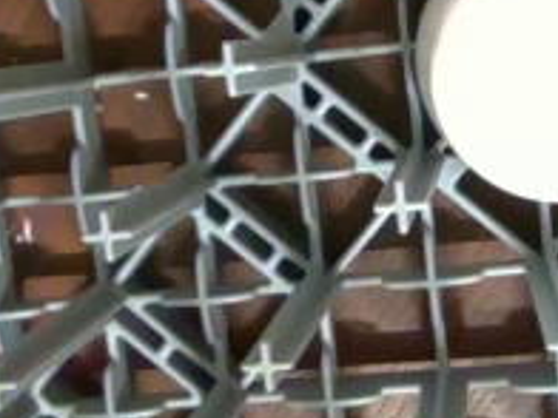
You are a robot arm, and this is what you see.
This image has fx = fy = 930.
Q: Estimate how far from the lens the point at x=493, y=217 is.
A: 29.9 centimetres
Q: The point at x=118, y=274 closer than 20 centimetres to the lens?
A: No
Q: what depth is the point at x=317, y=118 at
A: 30.0 centimetres
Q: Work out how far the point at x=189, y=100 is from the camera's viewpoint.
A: 30.9 centimetres
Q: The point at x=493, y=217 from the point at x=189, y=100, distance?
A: 10.8 centimetres
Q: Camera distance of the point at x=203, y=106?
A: 31.7 centimetres
